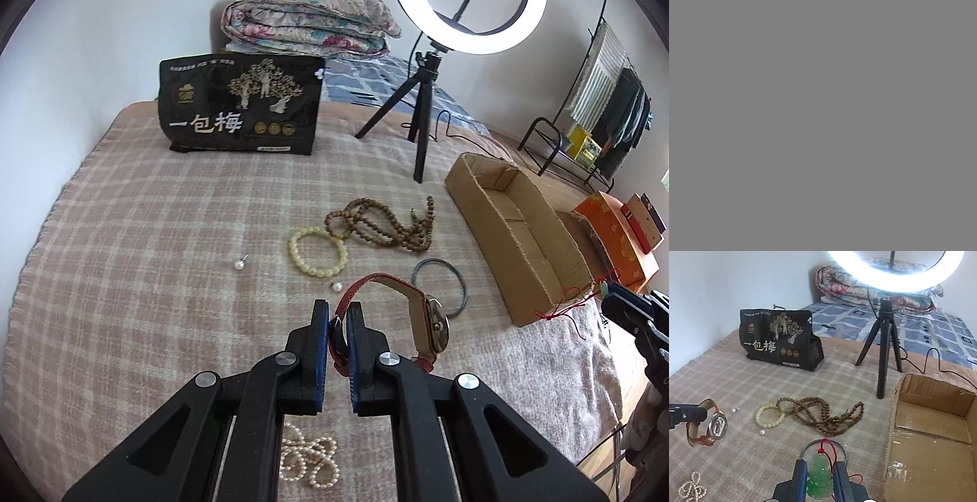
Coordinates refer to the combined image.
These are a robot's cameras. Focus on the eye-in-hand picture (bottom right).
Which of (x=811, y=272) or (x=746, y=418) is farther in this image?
(x=811, y=272)

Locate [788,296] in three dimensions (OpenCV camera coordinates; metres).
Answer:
(-0.181, -0.448, 1.047)

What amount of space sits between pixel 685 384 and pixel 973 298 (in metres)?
1.83

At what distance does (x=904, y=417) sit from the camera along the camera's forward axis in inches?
13.40

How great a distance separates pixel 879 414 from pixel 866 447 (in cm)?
8.4

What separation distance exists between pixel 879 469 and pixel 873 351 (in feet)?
1.30

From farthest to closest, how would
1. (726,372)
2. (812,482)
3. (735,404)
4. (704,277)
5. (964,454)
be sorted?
(704,277) > (726,372) > (735,404) > (964,454) > (812,482)

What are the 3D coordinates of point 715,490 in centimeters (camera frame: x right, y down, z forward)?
(-15.7, 15.8, 22.8)

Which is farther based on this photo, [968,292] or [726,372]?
[968,292]

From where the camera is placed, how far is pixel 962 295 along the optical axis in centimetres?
122.2

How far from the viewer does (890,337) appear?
0.40m

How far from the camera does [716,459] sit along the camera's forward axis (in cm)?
27.5

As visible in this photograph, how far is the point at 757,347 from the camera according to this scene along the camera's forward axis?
0.53 meters

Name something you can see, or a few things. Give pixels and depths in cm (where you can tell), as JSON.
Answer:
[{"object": "black snack bag", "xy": [782, 341], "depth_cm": 49.9}, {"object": "green jade pendant", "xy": [820, 478], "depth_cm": 10.9}, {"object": "pearl string", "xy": [692, 490]}, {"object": "tripod", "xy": [884, 355], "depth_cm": 40.3}]

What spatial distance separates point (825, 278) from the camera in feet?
3.75

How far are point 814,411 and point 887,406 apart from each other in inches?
5.60

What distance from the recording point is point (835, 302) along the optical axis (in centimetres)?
121.4

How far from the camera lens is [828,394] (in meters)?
0.41
